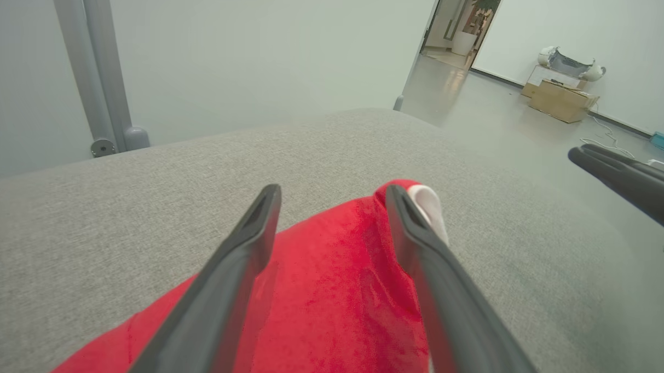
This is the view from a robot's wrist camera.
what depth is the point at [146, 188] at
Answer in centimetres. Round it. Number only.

21

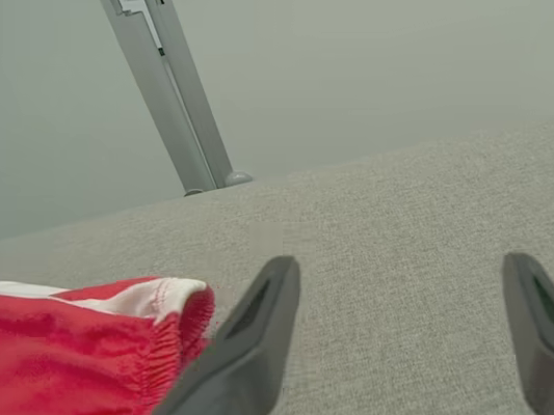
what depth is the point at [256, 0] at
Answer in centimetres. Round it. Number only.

63

